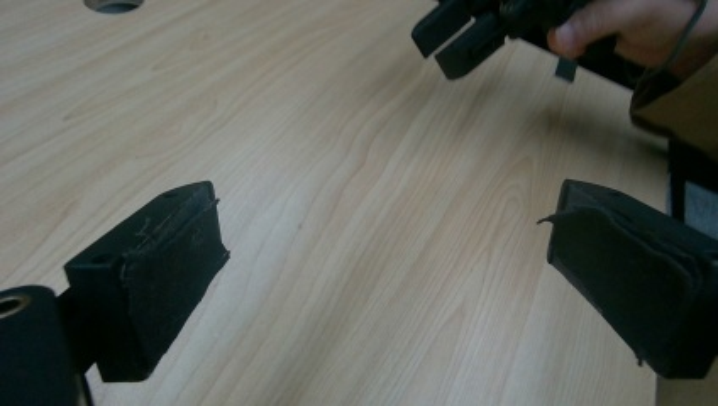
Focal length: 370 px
estimated depth of point (395, 332) (meters): 0.211
point (468, 339) range from camera (meters): 0.216
closer one (point (232, 51), point (61, 202)): point (61, 202)
depth reading for point (383, 271) (meters): 0.232
depth to point (512, 207) (meters): 0.278
point (485, 378) z distance from camera (meters): 0.206
